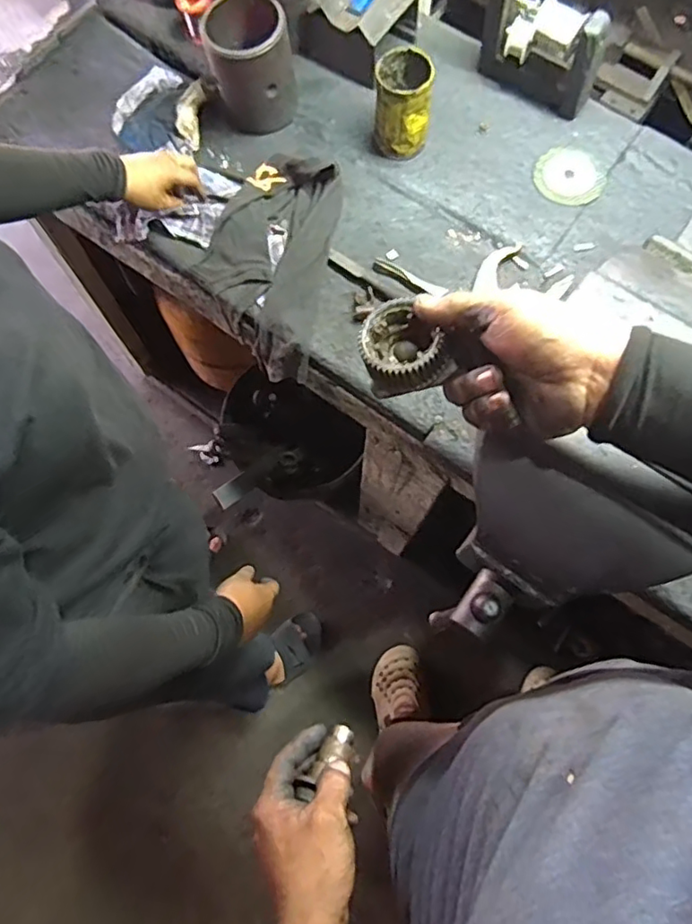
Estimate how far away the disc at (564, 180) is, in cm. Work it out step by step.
Edge pixels: (532, 177), (606, 178)
Real span ≈ 10.5 cm
Span in the image = √((606 - 532)² + (178 - 177)²) = 74 px
Focal length ≈ 590 px
Distance from the camera = focal length · real span / span in the image = 590 · 10.5 / 74 = 83.7 cm
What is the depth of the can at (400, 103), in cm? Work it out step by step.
Edge pixels: (406, 46), (402, 160)
Real span ≈ 15.7 cm
Span in the image = √((406 - 402)² + (160 - 46)²) = 114 px
Distance from the camera = focal length · real span / span in the image = 590 · 15.7 / 114 = 81.3 cm
